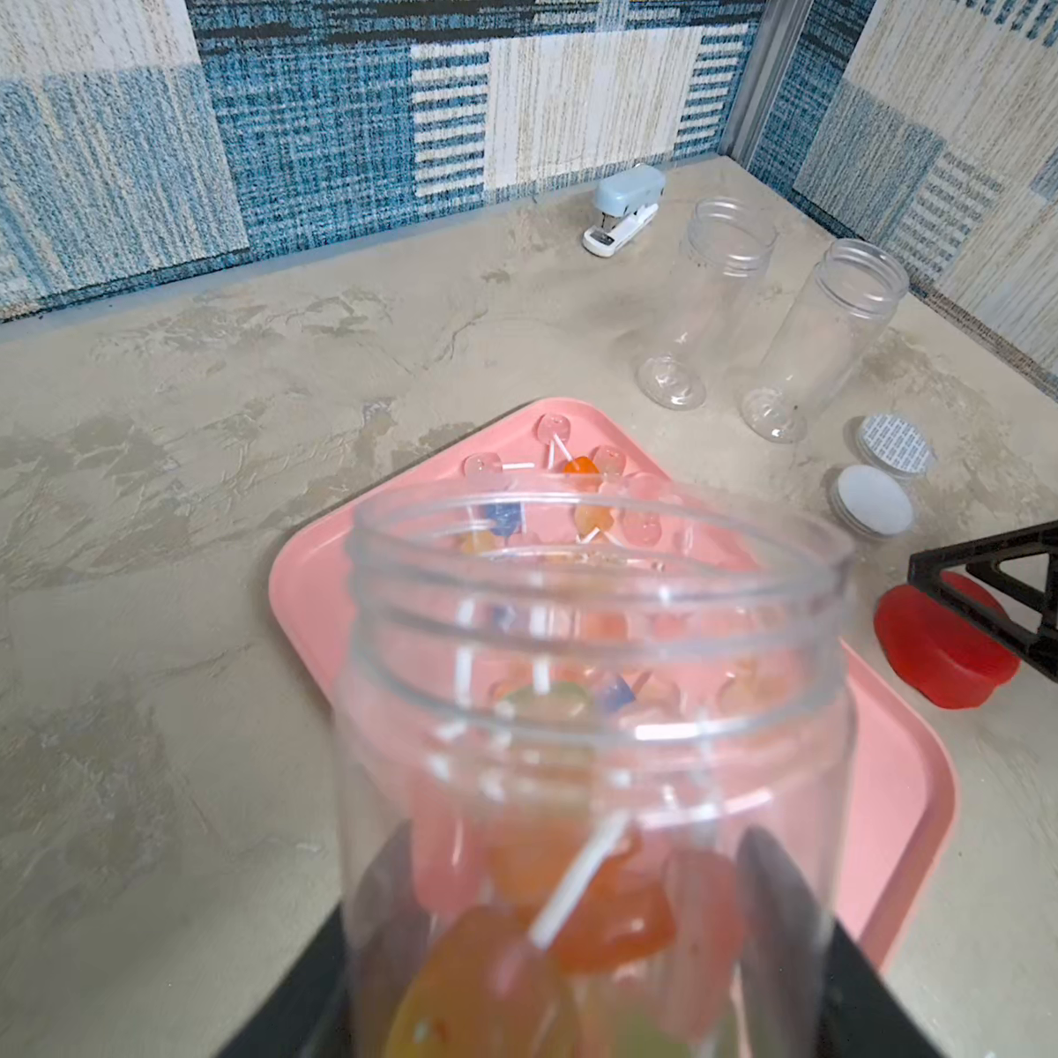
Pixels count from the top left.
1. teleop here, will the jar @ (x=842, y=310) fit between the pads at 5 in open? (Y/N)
Y
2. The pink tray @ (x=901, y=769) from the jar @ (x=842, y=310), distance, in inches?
9.5 in
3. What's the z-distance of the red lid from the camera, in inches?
12.4 in
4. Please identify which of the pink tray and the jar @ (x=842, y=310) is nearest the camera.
The pink tray
